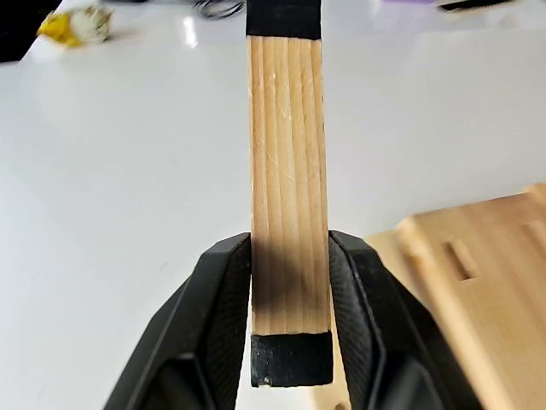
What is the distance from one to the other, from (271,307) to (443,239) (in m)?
0.20

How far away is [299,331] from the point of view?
0.09 m

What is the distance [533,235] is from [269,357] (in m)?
0.28

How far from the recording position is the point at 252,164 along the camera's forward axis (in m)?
0.10

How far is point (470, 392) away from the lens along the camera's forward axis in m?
0.04

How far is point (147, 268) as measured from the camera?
224 mm

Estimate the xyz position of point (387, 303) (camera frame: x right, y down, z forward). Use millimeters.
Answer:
(25, 19, 60)

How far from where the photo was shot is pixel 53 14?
1.311ft

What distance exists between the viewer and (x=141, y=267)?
0.737 feet

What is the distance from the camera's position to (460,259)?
22.0 cm

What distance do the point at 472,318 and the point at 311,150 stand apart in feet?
0.62

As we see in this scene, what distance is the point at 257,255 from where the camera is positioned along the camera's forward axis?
94mm

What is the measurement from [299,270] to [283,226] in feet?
0.06

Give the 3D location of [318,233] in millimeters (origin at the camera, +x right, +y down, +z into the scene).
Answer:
(14, 4, 96)

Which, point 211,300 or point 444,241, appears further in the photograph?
point 444,241

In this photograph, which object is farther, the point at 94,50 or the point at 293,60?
the point at 94,50

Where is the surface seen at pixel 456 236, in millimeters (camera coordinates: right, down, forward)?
(157, 13, 232)

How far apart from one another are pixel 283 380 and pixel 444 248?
196 mm

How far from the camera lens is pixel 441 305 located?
0.658ft

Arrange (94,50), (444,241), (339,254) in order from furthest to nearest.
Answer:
(94,50) → (444,241) → (339,254)

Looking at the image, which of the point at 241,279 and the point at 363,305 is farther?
the point at 241,279

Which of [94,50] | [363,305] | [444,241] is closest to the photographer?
[363,305]

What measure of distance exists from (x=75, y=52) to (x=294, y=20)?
504 millimetres
